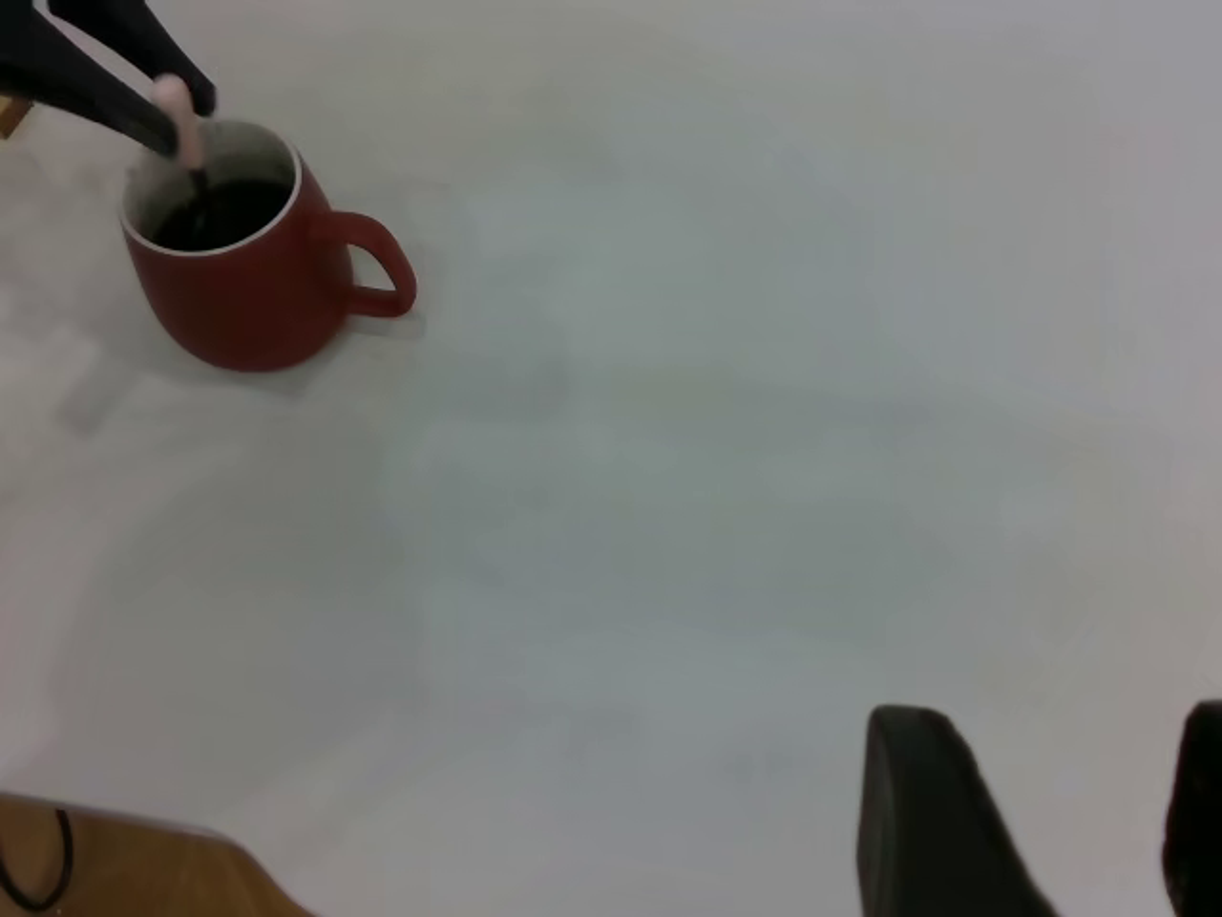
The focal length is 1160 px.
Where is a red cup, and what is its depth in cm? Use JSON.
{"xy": [256, 304], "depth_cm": 53.3}
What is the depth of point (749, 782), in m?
0.48
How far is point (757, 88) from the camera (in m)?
0.67
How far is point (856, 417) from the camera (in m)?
0.56
